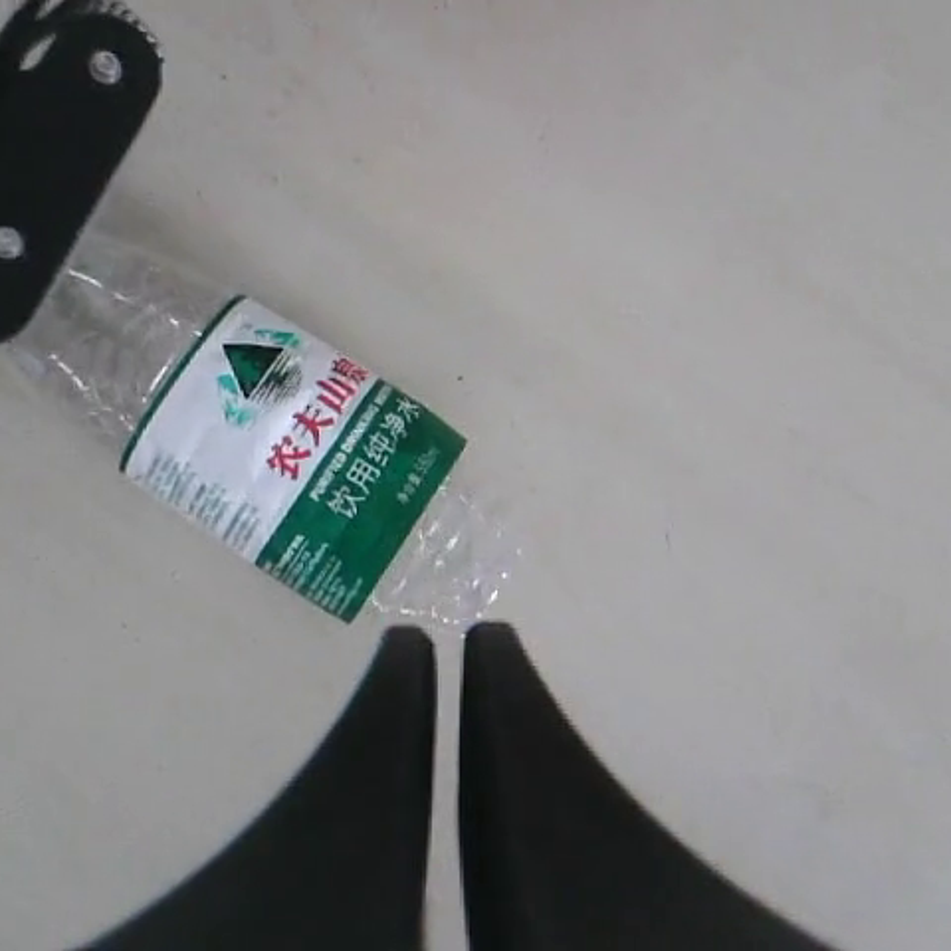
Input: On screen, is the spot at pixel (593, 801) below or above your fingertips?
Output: below
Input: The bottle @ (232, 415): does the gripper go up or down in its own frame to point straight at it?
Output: down
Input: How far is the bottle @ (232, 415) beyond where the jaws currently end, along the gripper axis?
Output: 19.0 cm
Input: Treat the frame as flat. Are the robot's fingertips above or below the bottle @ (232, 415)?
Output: below
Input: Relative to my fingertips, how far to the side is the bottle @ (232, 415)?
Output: 6.8 cm left
